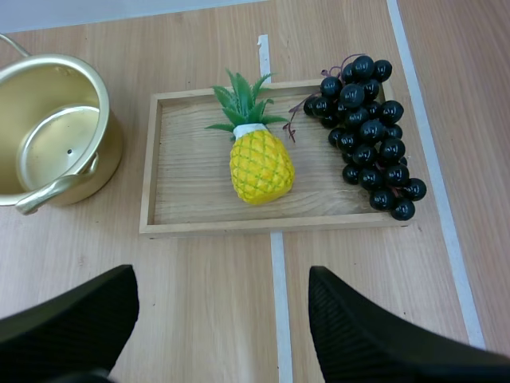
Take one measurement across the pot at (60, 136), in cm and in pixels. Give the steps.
Actual size ~ 15.2 cm
Edge pixels: (61, 55), (61, 204)
Size in the image = 204 - 55 = 149 px
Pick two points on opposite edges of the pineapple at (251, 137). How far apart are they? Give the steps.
Actual size ~ 13.2 cm
Edge pixels: (227, 69), (273, 198)
Size in the image = sqrt((273 - 227)**2 + (198 - 69)**2) = 137 px
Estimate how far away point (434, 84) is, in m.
0.34
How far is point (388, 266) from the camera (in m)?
0.29
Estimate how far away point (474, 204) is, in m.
0.30
